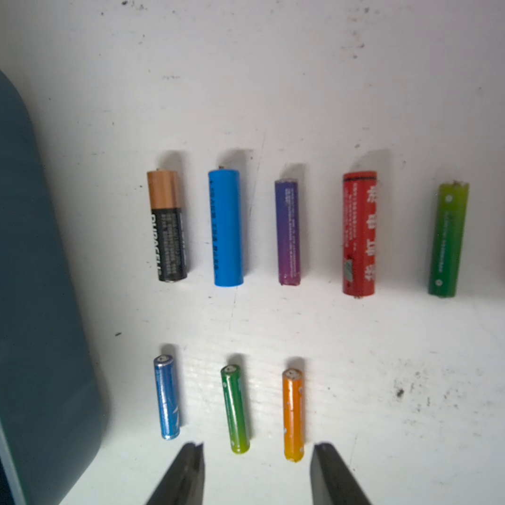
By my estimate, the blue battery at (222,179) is 5.4 inches from the camera.
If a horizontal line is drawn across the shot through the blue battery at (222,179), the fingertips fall below it.
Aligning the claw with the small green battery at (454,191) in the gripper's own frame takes 3.0 inches right and 2.5 inches up.
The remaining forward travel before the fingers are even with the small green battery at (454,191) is 2.4 inches.
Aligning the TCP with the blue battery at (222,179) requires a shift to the left.
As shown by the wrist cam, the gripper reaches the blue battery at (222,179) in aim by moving up.
